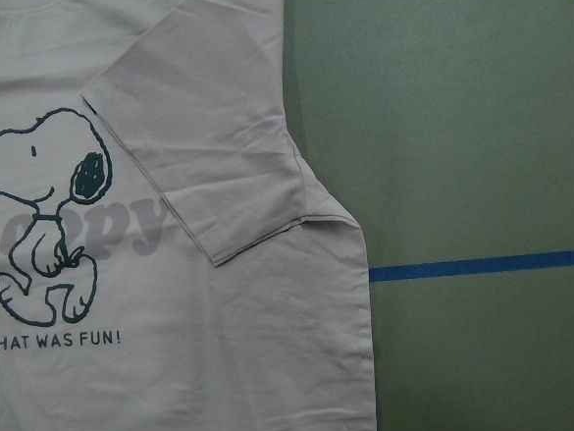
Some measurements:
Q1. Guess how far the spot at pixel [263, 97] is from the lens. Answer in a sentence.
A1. In camera coordinates, the spot at pixel [263, 97] has a depth of 339 millimetres.

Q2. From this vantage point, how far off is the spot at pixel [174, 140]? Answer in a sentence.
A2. In this image, the depth of the spot at pixel [174, 140] is roughly 346 millimetres.

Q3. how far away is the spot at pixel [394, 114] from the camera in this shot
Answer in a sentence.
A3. The camera sees the spot at pixel [394, 114] at a depth of 325 millimetres.

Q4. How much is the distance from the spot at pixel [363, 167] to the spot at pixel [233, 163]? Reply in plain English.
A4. Straight-line distance, the spot at pixel [363, 167] to the spot at pixel [233, 163]: 96 millimetres.

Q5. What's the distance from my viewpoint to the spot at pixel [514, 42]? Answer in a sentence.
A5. The spot at pixel [514, 42] is at a depth of 317 millimetres.

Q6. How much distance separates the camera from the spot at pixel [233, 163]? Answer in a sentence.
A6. Measured from the camera, the spot at pixel [233, 163] is 338 millimetres away.

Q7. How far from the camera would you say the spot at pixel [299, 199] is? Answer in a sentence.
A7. From the viewpoint of this photo, the spot at pixel [299, 199] is 327 millimetres away.

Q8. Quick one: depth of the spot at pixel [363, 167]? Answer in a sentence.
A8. The range from the camera to the spot at pixel [363, 167] is 327 millimetres.

